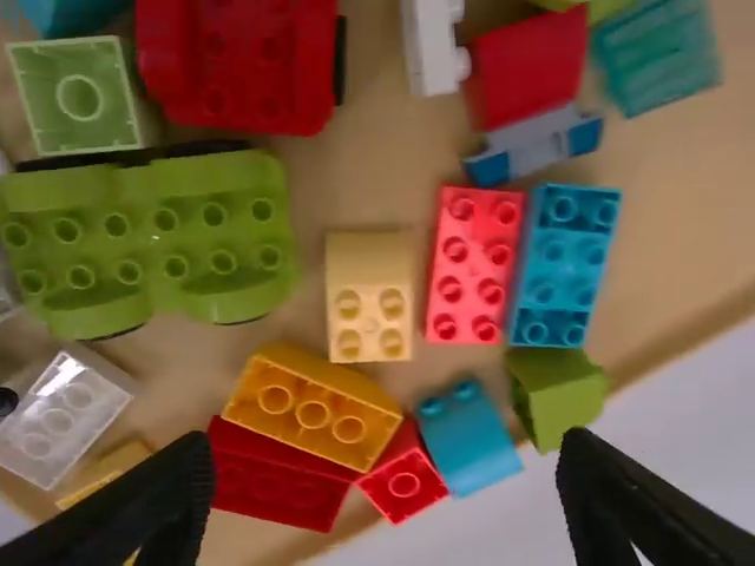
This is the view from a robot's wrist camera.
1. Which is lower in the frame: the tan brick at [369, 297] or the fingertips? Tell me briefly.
In the frame, the fingertips appear lower than the tan brick at [369, 297].
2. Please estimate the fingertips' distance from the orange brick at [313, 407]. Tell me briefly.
Around 101 mm, I'd say.
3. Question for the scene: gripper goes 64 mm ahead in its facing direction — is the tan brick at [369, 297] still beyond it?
yes
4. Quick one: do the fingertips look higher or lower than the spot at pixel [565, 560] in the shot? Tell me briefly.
The fingertips are higher in the shot.
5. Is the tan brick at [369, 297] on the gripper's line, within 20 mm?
yes
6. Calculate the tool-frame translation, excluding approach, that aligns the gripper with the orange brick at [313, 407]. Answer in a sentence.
Move 31 mm to the left and 55 mm down.
